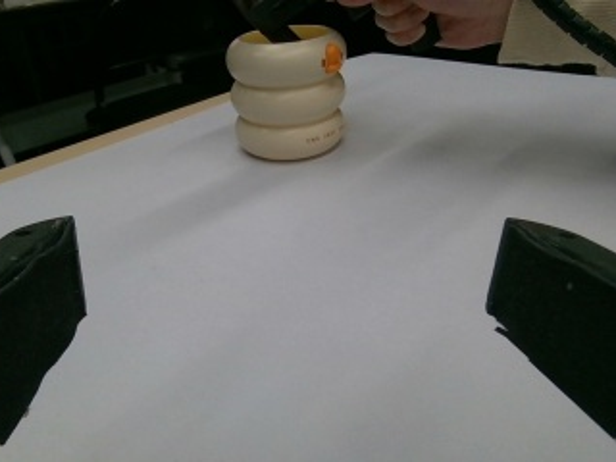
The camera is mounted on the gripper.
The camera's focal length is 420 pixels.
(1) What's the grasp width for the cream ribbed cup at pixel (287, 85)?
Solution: approximately 9.6cm
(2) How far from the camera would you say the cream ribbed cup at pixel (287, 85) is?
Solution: approximately 33.7cm
